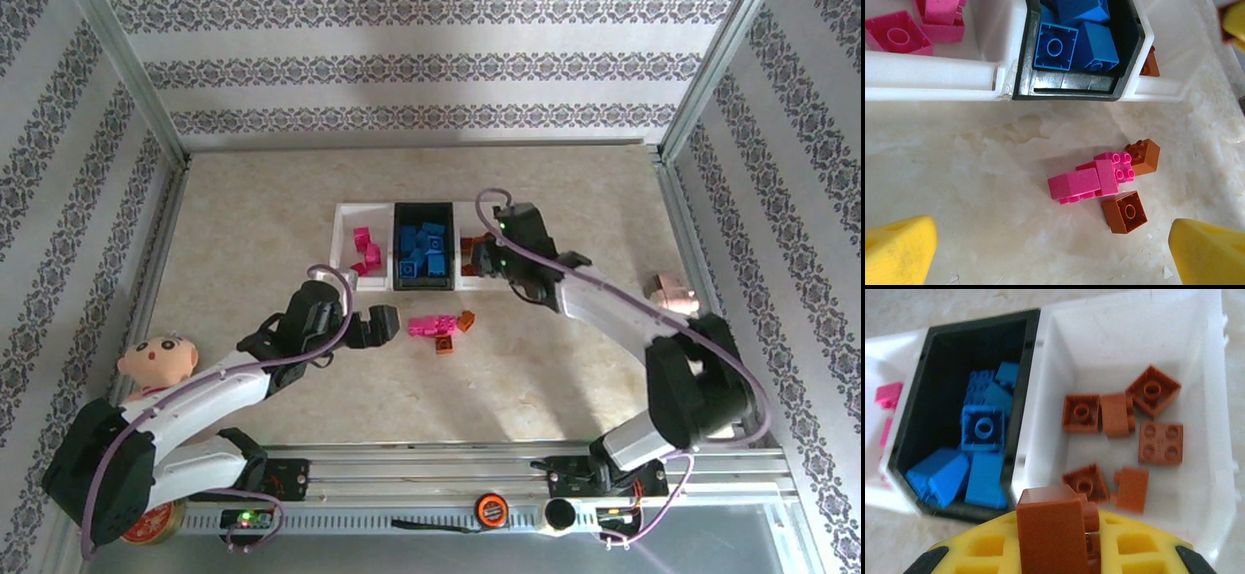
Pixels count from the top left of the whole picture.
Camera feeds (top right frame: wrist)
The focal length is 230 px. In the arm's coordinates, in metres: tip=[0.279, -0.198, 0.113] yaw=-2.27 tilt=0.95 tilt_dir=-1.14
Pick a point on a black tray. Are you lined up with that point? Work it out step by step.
Black tray: at (1073, 89)
Going straight down, the gripper lands at: (984, 231)
Gap right in the image ≈ 0.055 m
Gap up in the image ≈ 0.121 m
Image right, in the arm's axes = (cos(yaw), sin(yaw)) = (cos(-2.27), sin(-2.27)) = (-0.644, -0.765)
Image up, in the arm's axes = (-sin(yaw), cos(yaw)) = (0.765, -0.644)
Move = gap right × image right + gap up × image up = 0.055 × (-0.644, -0.765) + 0.121 × (0.765, -0.644) = (0.057, -0.120) m
Target = tip + move = (0.279, -0.198) + (0.057, -0.120) = (0.336, -0.318) m
Length of the move = √(0.057² + (-0.120)²) = 0.133 m
Lined up (within 0.02 m)? 0.133 ≥ 0.02, so no
